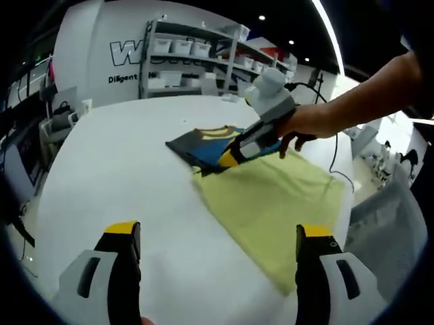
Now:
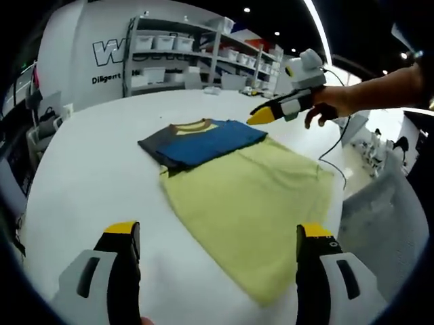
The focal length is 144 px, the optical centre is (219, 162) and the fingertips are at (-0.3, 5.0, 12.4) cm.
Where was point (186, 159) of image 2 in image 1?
[215, 162]
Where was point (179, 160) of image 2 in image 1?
[208, 162]
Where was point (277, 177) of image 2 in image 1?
[293, 183]
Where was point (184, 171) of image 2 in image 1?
[213, 173]
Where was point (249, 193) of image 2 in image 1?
[271, 197]
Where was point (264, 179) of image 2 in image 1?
[282, 185]
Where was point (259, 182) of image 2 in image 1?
[278, 187]
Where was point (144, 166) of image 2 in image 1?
[173, 166]
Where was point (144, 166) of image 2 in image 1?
[174, 167]
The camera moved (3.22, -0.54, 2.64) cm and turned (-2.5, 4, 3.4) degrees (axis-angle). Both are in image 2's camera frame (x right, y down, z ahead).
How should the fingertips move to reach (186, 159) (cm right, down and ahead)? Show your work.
Same point in image 1: (215, 162)
Lens distortion: small
Without the rotation = (215, 162) rotated by (2.5, -4, -3.4) degrees = (205, 156)
Shift in x = 205 - 186 = 19 px
Pixels from centre = 205 - 219 = -14 px
Depth = (focal length · move right - pixels from centre · move ahead) / shift = (144 · 3.22 - (-14) · 2.64) / 19 = (463.68 - (-36.96)) / 19 = 500.64 / 19 = 26.3 cm
Right of the camera ≈ -6.2 cm
Down from the camera ≈ -0.5 cm
Offset = (right, down, depth) - fingertips = (-6.2, -0.5, 26.3) - (-0.3, 5.0, 12.4) = (-5.9, -5.5, 13.9) cm
Between the fingers? no
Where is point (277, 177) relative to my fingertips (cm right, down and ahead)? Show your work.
Same point in image 1: (293, 183)
Lens distortion: small
Without the rotation = (293, 183) rotated by (2.5, -4, -3.4) degrees = (281, 172)
Shift in y = 172 - 177 = -5 px, too small to triangulate
Depth ≈ 27.6 cm
Right of the camera ≈ 11.8 cm
Down from the camera ≈ 3.0 cm
Offset = (right, down, depth) - fingertips = (11.8, 3.0, 27.6) - (-0.3, 5.0, 12.4) = (12.1, -2.0, 15.2) cm
Between the fingers? no
